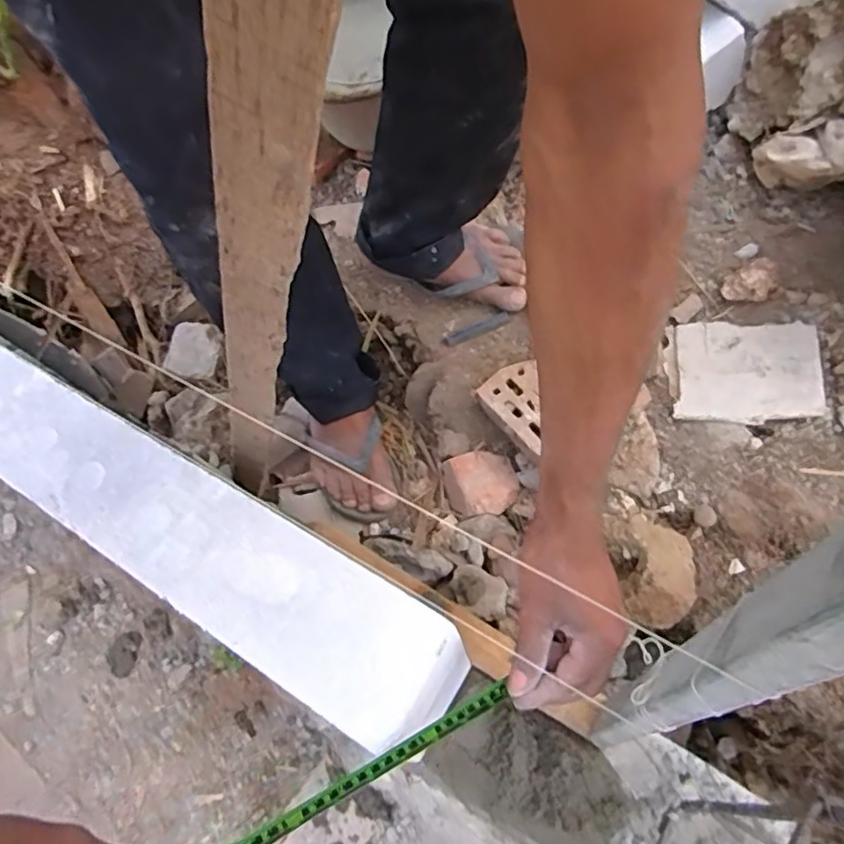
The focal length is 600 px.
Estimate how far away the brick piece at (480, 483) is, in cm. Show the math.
Edges: (443, 483), (519, 483)
True size ≈ 9.3 cm
Apparent size = 519 - 443 = 76 px
Distance = focal length * true size / apparent size = 600 * 9.3 / 76 = 73.4 cm
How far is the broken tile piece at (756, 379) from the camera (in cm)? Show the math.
Edges: (669, 365), (821, 364)
True size ≈ 17.6 cm
Apparent size = sqrt((821 - 669)^2 + (365 - 364)^2) = 152 px
Distance = focal length * true size / apparent size = 600 * 17.6 / 152 = 69.5 cm
